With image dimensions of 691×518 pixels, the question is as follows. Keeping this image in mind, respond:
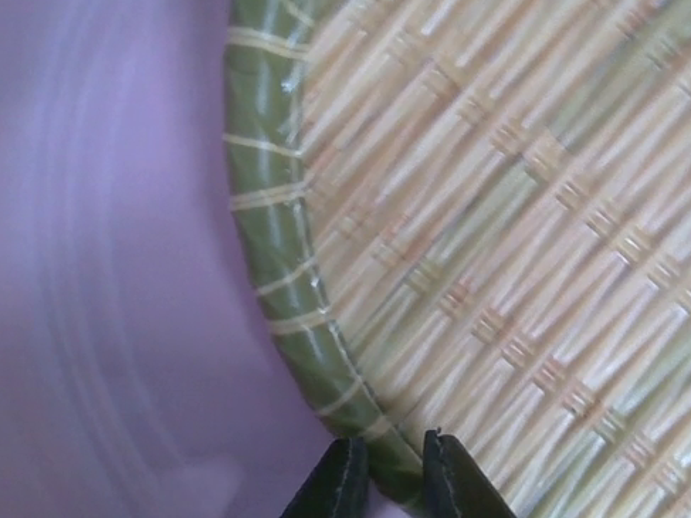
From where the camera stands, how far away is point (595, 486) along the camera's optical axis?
9.6 cm

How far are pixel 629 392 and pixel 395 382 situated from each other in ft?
0.139

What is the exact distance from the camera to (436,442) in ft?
0.281

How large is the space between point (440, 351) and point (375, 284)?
0.016 meters

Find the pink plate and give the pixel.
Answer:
(73, 277)

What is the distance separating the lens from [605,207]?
0.092m

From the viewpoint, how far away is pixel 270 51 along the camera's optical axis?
84 mm

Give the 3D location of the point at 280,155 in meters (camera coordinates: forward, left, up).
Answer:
(0.086, 0.010, 0.016)

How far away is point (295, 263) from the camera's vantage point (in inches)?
3.43

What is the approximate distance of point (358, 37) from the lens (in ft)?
0.279

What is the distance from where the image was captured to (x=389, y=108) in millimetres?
86

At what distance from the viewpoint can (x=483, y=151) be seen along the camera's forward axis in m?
0.089

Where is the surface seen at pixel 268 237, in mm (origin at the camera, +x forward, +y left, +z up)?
(86, 12, 3)

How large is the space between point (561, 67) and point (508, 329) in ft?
0.147
